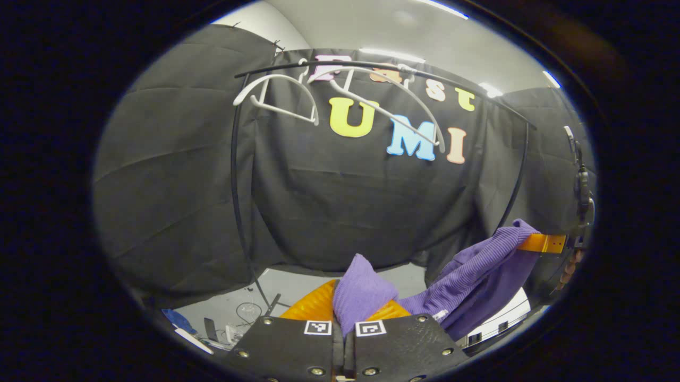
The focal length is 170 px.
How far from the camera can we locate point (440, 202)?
108.8cm

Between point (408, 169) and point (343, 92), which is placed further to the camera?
point (408, 169)

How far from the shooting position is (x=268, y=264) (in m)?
1.278

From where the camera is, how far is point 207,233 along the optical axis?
2.564 ft

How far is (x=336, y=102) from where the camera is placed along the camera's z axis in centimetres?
101.0

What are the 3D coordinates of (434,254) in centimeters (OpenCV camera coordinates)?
(78.7, 57.0, 117.1)

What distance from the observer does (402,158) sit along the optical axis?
103.4 cm

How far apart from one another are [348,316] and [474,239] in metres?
1.330

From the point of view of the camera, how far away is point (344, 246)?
1.197m

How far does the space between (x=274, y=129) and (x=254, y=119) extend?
182mm

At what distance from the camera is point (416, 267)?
1258 mm

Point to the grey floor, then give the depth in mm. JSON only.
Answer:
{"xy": [297, 286], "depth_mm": 1117}

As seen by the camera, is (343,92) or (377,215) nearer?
(343,92)

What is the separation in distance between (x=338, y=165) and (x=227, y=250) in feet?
3.336

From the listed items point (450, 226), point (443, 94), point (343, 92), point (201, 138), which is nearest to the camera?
point (343, 92)

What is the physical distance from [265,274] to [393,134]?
1594 mm

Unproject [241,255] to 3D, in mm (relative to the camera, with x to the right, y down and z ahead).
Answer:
(-736, 524, 1031)

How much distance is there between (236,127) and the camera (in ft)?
1.342

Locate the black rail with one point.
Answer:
(372, 65)
